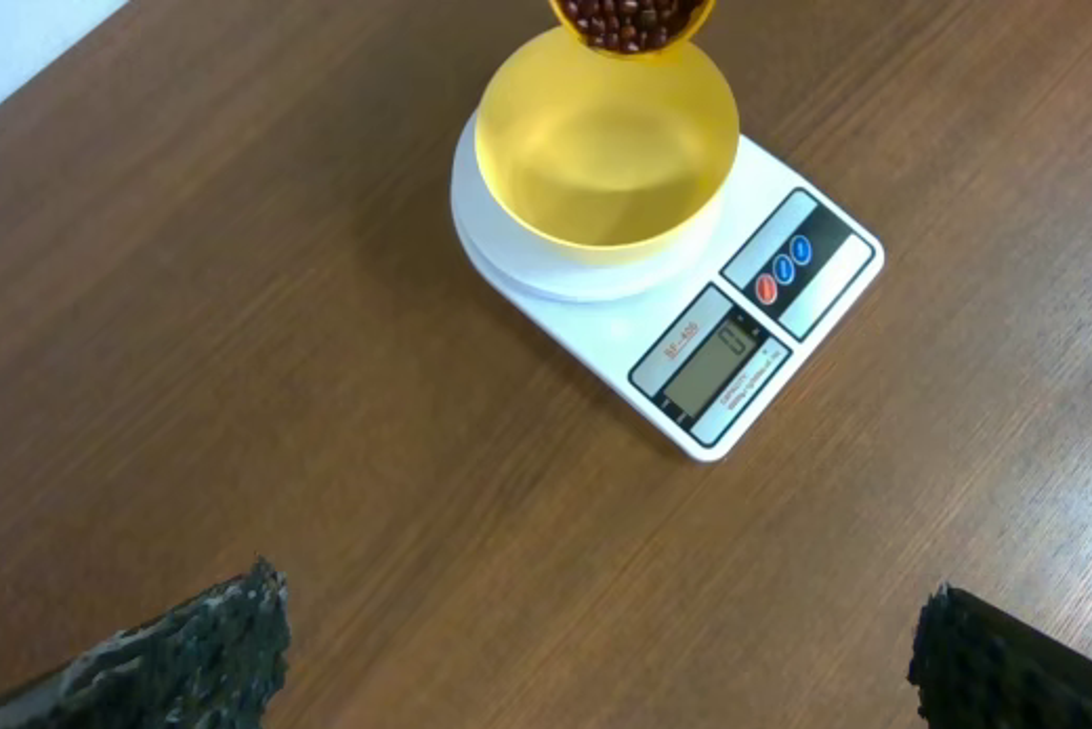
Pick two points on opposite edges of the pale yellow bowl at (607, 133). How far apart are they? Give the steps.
Actual span: about 11.8 cm
Edge pixels: (477, 136), (732, 162)
Span in pixels = sqrt((732 - 477)^2 + (162 - 136)^2) = 256 px
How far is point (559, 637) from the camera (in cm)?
33.1
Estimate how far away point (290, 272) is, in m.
0.390
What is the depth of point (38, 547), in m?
0.354
